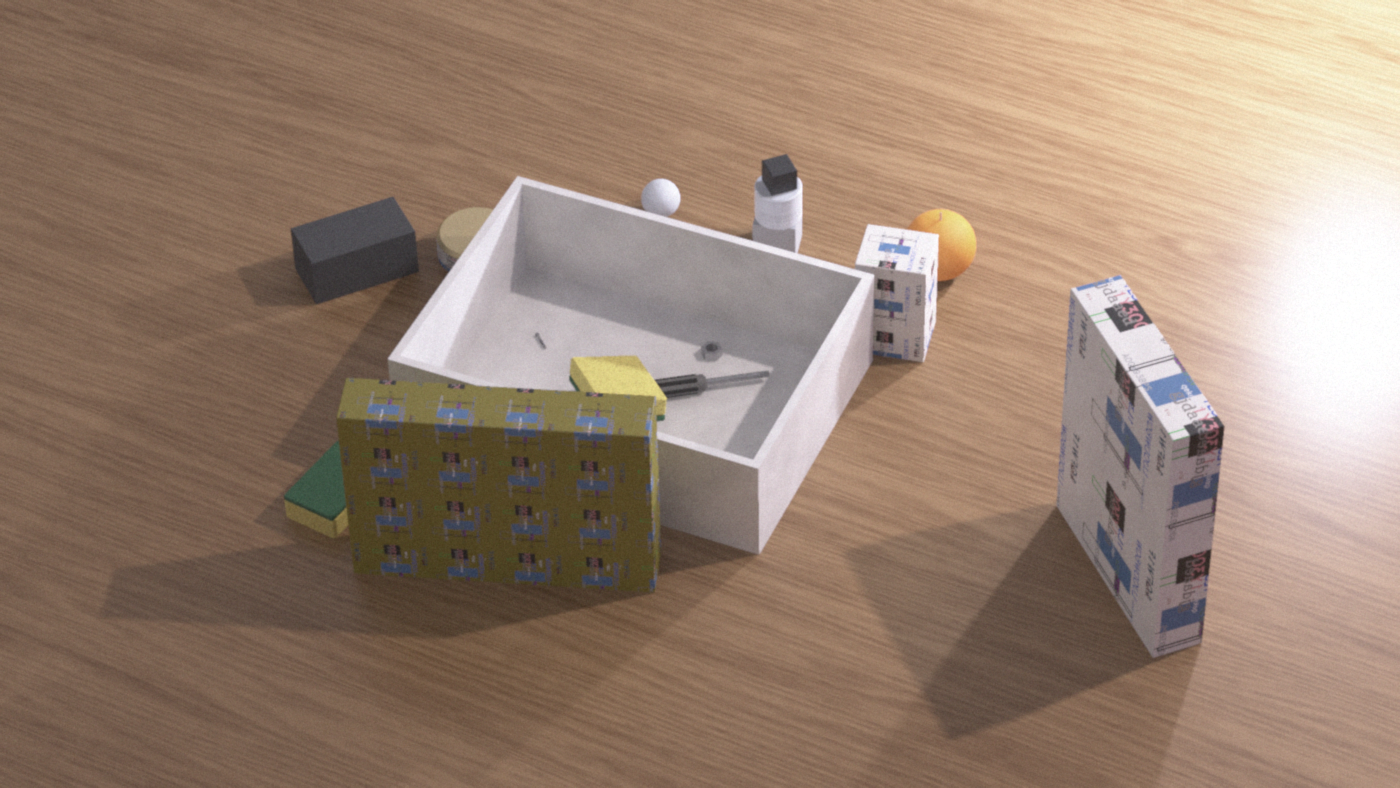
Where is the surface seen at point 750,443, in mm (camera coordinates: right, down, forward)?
(51, 50, 3981)

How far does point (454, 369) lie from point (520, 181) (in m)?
0.211

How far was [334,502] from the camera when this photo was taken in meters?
3.891

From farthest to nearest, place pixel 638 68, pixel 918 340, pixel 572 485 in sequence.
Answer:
pixel 638 68
pixel 918 340
pixel 572 485

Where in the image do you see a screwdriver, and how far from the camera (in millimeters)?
(700, 382), 4022 millimeters

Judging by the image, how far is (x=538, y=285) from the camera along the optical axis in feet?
13.639

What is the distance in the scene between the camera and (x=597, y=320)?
411.6cm

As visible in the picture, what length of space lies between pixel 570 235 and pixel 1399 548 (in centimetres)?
91.8

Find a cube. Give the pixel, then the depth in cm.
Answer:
(779, 174), 410.8 cm

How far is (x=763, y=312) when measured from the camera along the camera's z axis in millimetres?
4075

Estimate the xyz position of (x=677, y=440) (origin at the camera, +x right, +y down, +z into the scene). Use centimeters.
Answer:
(-2.2, 4.5, 382.0)

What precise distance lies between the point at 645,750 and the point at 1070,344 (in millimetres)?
559

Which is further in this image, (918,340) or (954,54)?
(954,54)

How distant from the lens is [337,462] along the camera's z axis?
12.899 ft

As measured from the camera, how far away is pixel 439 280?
4170 mm

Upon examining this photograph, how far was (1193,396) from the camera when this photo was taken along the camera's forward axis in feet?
11.821

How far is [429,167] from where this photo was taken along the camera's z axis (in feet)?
14.114

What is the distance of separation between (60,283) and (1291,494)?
1312mm

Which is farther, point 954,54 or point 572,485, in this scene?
point 954,54
